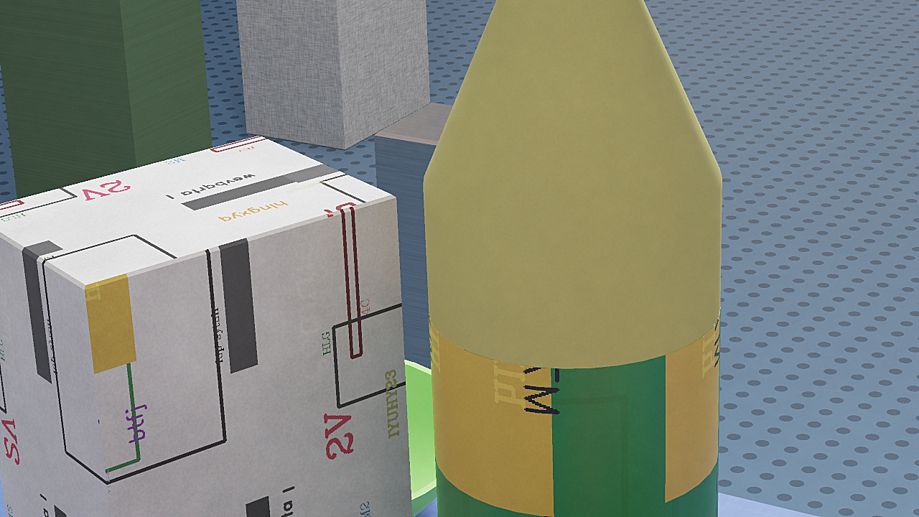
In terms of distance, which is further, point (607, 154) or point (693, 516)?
point (693, 516)

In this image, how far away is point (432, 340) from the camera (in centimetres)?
53.2

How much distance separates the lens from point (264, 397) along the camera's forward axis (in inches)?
20.61

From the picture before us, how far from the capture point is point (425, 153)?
2368 millimetres

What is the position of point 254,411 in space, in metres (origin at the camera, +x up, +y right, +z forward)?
(-0.039, -0.052, 0.523)

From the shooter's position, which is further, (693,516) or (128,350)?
(693,516)

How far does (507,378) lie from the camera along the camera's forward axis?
508 mm

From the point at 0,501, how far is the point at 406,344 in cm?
172.3

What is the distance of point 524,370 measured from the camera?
50.5 cm

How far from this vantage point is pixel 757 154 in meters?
3.40

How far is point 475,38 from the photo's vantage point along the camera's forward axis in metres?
4.08

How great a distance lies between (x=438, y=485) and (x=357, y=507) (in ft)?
0.08

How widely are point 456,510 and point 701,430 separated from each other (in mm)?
67

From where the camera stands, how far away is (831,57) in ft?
12.72

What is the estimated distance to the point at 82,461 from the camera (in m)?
0.51

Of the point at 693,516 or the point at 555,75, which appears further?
the point at 693,516

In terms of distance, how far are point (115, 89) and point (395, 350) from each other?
2.36 m

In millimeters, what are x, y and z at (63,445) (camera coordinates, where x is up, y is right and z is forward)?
(-47, -100, 517)

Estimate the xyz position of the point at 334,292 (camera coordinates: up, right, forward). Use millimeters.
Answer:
(-9, -32, 528)

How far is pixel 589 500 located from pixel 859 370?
2.17 metres

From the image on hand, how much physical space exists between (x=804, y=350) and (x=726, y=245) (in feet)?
1.22
